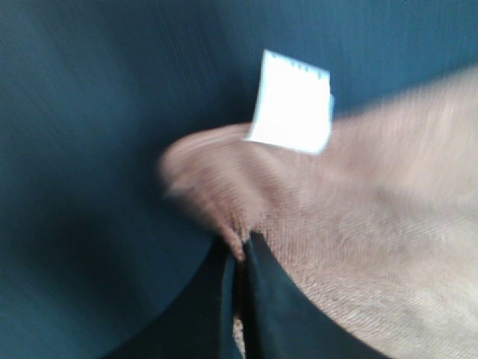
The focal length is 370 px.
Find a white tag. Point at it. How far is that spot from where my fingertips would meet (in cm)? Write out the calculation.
Where the fingertips would meet: pixel (237, 260), depth ≈ 12.1 cm
White tag: pixel (294, 105), depth ≈ 14.5 cm
Forward = object depth − fingertip depth = 14.5 − 12.1 = 2.4 cm
Right of the fingertips ≈ 2.3 cm
Down from the fingertips ≈ -5.5 cm
Straight-line distance = √(forward² + right² + down²) = √(2.4² + 2.3² + (-5.5)²) = 6.4 cm
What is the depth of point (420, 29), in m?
0.153
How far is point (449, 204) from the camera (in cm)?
16.4
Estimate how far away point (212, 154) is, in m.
0.142
